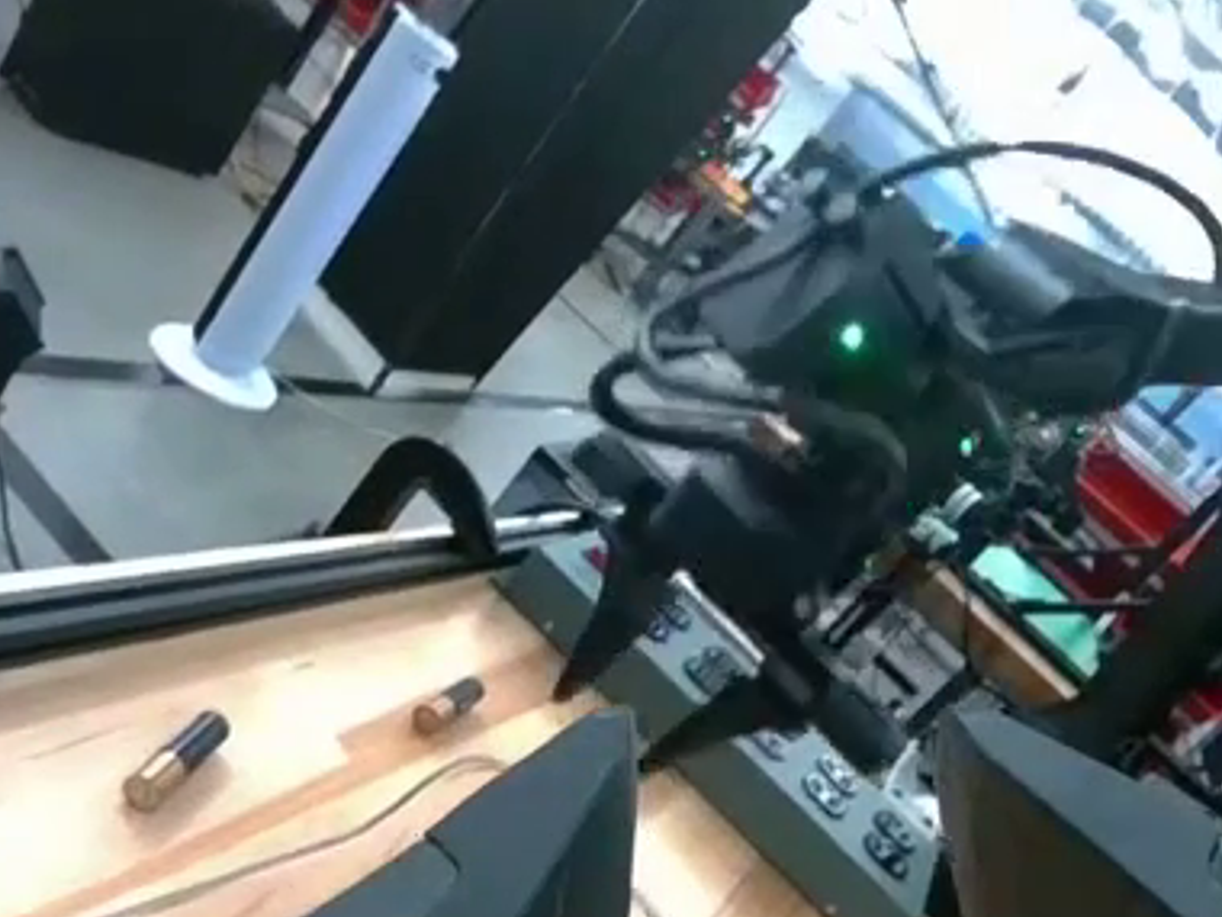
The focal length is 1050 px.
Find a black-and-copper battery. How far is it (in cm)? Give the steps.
Position in the image: (175, 760)
Edge pixels: (129, 805), (223, 717)
Size in the image = √((223 - 129)² + (805 - 717)²) = 129 px
Physical size ≈ 4.7 cm
Depth = focal length · physical size / size in the image = 1050 · 4.7 / 129 = 38.3 cm
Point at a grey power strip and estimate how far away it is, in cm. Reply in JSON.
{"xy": [818, 818], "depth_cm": 61.2}
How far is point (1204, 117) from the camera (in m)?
4.421
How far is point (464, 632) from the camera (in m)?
0.586
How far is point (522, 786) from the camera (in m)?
0.083
